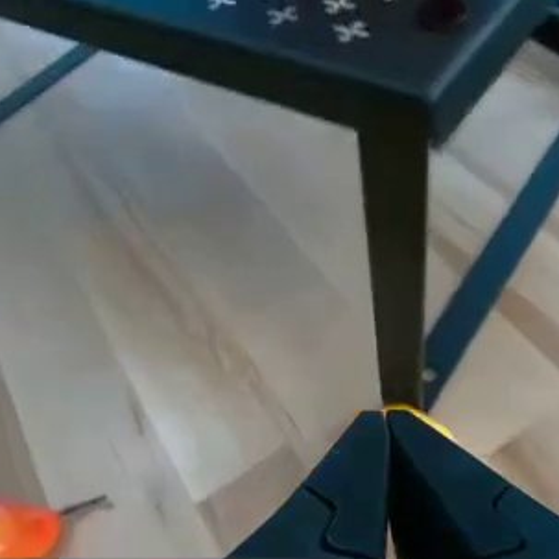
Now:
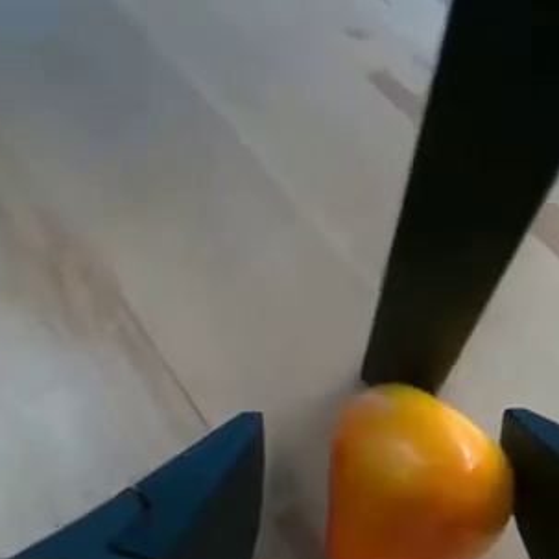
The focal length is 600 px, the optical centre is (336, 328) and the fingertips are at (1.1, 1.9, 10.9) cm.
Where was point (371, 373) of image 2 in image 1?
[386, 399]
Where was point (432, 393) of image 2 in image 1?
[419, 410]
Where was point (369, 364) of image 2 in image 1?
[384, 393]
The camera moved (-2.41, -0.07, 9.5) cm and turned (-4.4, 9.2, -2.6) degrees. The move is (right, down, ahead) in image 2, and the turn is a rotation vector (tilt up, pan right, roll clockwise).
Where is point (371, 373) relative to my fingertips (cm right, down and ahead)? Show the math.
Match in image 1: (386, 399)
Lens distortion: small
With the camera's turn undone = (386, 399) rotated by (4.4, -9.2, 2.6) degrees = (287, 353)
Shift in x = 287 - 371 = -84 px
Pixels from centre = 287 - 336 = -49 px
Depth = (focal length * move right - pixels from centre * move ahead) / shift = (600 * (-2.41) - (-49) * 9.5) / (-84) = (-1446 - (-465.5)) / (-84) = -980.5 / (-84) = 11.7 cm
Right of the camera = (x - centre x) * depth / focal length = (371 - 336) * 11.7 / 600 = 0.7 cm
Down from the camera = (y - centre y) * depth / focal length = (373 - 328) * 11.7 / 600 = 0.9 cm
Offset = (right, down, depth) - fingertips = (0.7, 0.9, 11.7) - (1.1, 1.9, 10.9) = (-0.4, -1.0, 0.8) cm
Would the fingertips close on that exact spot? maybe
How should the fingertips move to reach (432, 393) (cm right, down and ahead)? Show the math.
Match in image 1: (419, 410)
Lens distortion: small
With the camera's turn undone = (419, 410) rotated by (4.4, -9.2, 2.6) degrees = (319, 364)
Shift in x = 319 - 432 = -113 px
Pixels from centre = 319 - 336 = -17 px
Depth = (focal length * move right - pixels from centre * move ahead) / shift = (600 * (-2.41) - (-17) * 9.5) / (-113) = (-1446 - (-161.5)) / (-113) = -1284.5 / (-113) = 11.4 cm
Right of the camera = (x - centre x) * depth / focal length = (432 - 336) * 11.4 / 600 = 1.8 cm
Down from the camera = (y - centre y) * depth / focal length = (393 - 328) * 11.4 / 600 = 1.2 cm
Offset = (right, down, depth) - fingertips = (1.8, 1.2, 11.4) - (1.1, 1.9, 10.9) = (0.7, -0.7, 0.5) cm
Would the fingertips close on that exact spot? maybe
